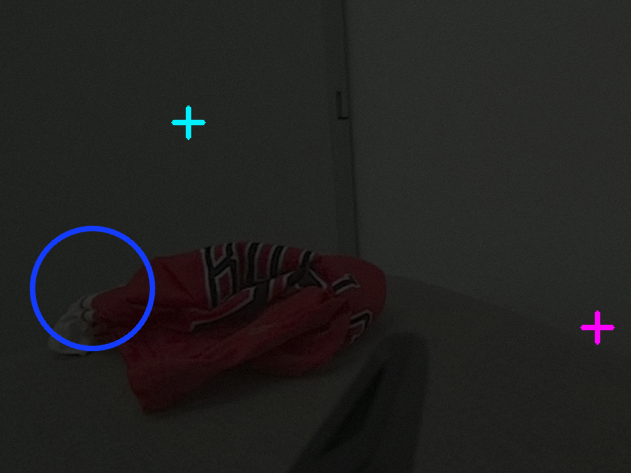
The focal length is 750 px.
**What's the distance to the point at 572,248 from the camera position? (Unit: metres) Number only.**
0.748

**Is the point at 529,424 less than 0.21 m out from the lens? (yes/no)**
no

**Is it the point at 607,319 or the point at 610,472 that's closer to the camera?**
point at 610,472

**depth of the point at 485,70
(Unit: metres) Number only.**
0.817

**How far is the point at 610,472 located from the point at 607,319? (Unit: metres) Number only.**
0.392

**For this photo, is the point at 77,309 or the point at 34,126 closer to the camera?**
point at 77,309

